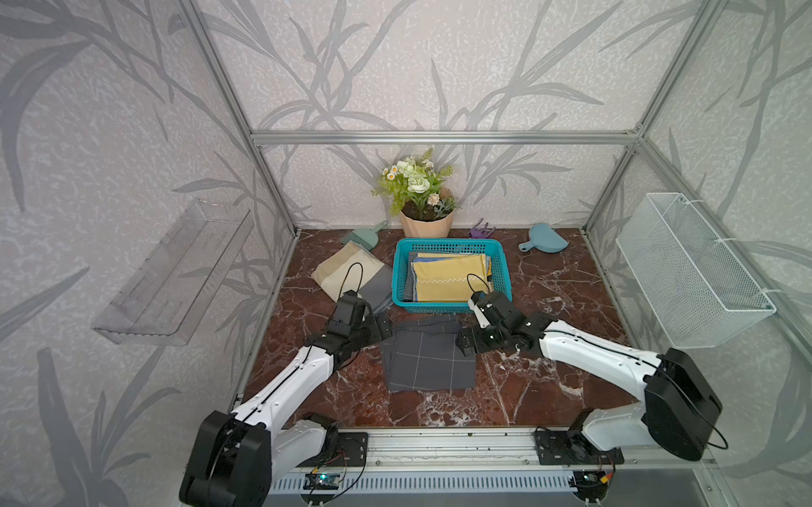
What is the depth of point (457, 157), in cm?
104.8
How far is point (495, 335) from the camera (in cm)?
71.1
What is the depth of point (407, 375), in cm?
85.5
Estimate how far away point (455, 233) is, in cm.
122.1
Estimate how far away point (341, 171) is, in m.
1.08
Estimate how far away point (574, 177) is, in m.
1.11
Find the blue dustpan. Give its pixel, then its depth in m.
(542, 237), 1.202 m
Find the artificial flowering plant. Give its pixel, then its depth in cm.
(412, 186), 91.3 cm
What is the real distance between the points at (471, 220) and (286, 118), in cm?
73.4
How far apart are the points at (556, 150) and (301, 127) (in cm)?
81.9
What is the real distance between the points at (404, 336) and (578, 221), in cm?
85.2
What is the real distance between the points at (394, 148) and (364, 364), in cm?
67.9
